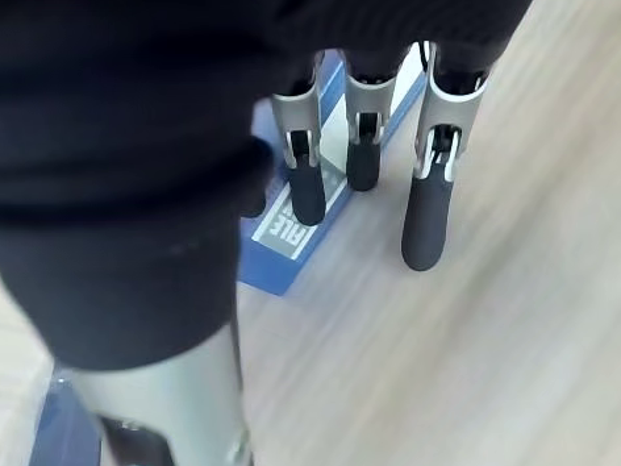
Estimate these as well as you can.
Operator: Depth reading at the surface at (483, 33)?
Robot: 6.9 cm.
Operator: The surface at (379, 104) — depth?
Robot: 14.8 cm.
Operator: Could you figure out which of the surface at (361, 49) and the surface at (424, 142) is farther away?
Robot: The surface at (424, 142).
